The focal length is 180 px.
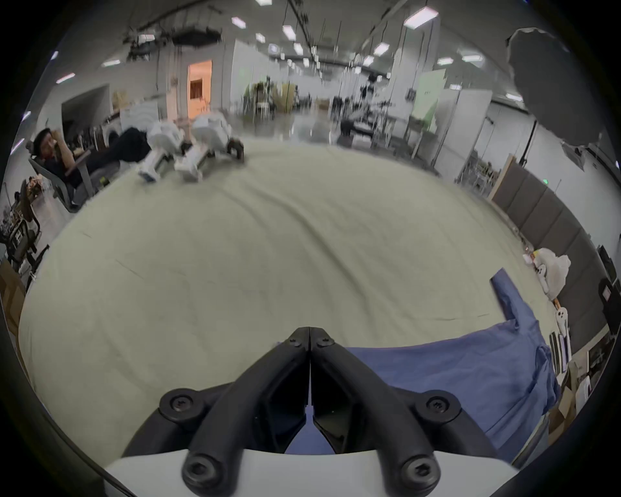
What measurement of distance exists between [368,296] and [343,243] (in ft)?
0.325

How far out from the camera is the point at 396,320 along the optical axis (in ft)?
0.682

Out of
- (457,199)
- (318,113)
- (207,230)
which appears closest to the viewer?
(207,230)

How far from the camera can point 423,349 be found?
7.00 inches

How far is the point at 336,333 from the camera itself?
0.622 feet

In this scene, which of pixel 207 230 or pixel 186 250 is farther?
pixel 207 230

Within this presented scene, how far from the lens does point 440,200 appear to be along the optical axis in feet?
1.761

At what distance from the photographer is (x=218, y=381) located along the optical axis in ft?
0.436

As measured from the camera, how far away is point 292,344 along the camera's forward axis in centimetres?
8.5

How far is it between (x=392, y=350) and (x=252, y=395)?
18.4 centimetres

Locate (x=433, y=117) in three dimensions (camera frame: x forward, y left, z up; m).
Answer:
(2.349, -2.314, 2.487)

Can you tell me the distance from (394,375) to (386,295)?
10.8cm

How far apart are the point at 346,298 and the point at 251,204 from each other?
251mm

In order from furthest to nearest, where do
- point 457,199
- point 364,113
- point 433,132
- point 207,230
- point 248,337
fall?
point 364,113 → point 433,132 → point 457,199 → point 207,230 → point 248,337

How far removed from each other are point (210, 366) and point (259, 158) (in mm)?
574

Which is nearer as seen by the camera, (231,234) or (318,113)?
(231,234)

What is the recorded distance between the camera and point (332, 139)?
10.033 feet

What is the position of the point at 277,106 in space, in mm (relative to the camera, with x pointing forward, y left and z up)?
(5095, 1175, 4962)

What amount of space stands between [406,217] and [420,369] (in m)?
0.336

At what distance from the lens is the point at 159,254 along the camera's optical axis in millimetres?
227

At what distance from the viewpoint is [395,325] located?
0.202m

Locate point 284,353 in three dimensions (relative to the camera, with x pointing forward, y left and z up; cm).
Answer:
(7.8, 1.2, -5.0)

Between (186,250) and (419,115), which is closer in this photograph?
(186,250)
